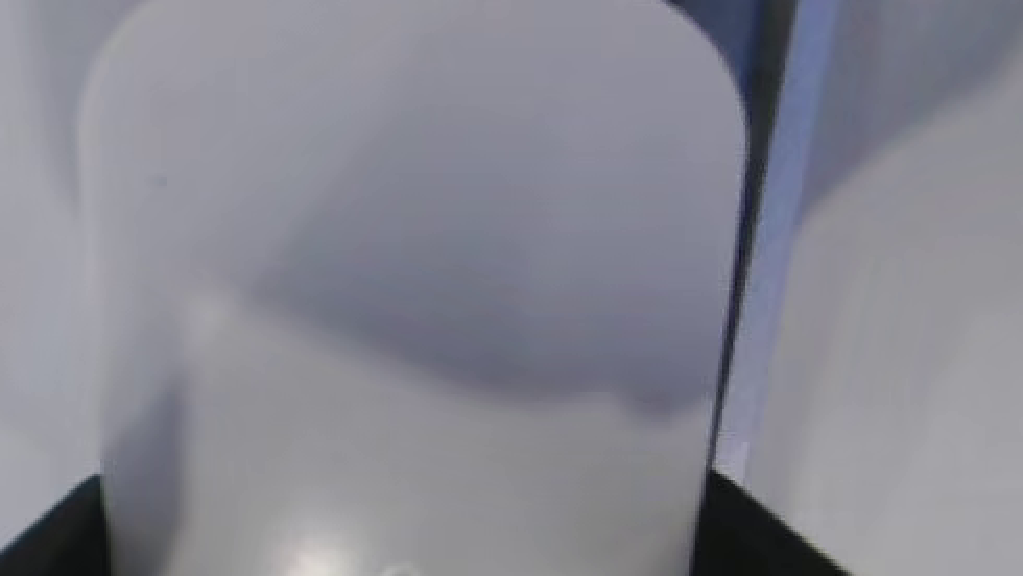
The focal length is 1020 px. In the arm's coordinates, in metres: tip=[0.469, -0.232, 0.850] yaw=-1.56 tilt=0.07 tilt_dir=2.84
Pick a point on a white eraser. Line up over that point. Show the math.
White eraser: at (401, 232)
Where the gripper would land: (395, 535)
Gap right in the image ≈ 0.000 m
Gap up in the image ≈ 0.042 m
Image right, in the arm's axes = (cos(yaw), sin(yaw)) = (cos(-1.56), sin(-1.56)) = (0.011, -1.000)
Image up, in the arm's axes = (-sin(yaw), cos(yaw)) = (1.000, 0.011)
Move = gap right × image right + gap up × image up = 0.000 × (0.011, -1.000) + 0.042 × (1.000, 0.011) = (0.042, 0.000) m
New position = tip + move = (0.469, -0.232) + (0.042, 0.000) = (0.511, -0.232) m
Length of the move = √(0.042² + 0.000²) = 0.042 m
Already lined up (within 0.02 m)? 0.042 ≥ 0.02, so no
